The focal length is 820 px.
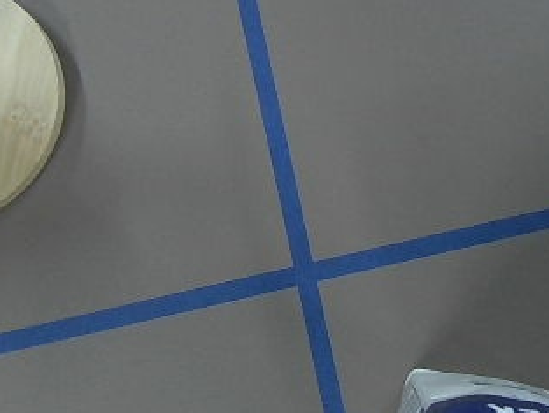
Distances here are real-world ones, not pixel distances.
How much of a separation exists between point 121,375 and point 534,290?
207 millimetres

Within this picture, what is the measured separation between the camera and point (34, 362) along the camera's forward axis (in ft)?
1.376

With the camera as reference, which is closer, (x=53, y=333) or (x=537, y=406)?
(x=537, y=406)

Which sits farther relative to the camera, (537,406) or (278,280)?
(278,280)

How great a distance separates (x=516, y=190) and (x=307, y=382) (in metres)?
0.141

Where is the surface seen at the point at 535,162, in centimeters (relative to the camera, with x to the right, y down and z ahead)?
(13.3, -2.2, 40.3)

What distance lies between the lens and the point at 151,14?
1.424 ft

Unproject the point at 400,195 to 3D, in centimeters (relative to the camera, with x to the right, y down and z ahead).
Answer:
(6.4, -0.5, 40.9)

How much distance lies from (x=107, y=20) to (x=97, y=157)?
0.072 meters

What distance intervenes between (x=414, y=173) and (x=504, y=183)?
46 mm

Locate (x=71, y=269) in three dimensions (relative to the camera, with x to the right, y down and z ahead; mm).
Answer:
(-100, 31, 423)

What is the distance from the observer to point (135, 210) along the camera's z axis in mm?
423

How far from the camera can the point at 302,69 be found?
16.61 inches

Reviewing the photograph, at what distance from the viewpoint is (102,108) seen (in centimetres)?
43.1

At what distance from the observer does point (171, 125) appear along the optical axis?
1.398ft

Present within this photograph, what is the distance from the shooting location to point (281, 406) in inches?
15.89

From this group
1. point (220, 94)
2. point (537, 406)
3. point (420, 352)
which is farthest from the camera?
point (220, 94)

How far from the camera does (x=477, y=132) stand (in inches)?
16.07

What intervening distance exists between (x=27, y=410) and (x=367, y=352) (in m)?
0.168

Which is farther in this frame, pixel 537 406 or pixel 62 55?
pixel 62 55

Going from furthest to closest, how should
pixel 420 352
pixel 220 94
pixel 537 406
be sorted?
pixel 220 94 > pixel 420 352 > pixel 537 406

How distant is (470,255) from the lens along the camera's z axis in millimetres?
402

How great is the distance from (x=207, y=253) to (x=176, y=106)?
78 millimetres
